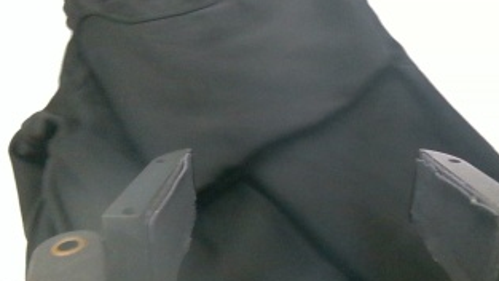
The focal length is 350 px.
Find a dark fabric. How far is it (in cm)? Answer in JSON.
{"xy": [236, 61], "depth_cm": 18.6}
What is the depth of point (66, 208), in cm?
13.4
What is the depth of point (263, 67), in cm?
18.1
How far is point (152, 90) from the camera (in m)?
0.181
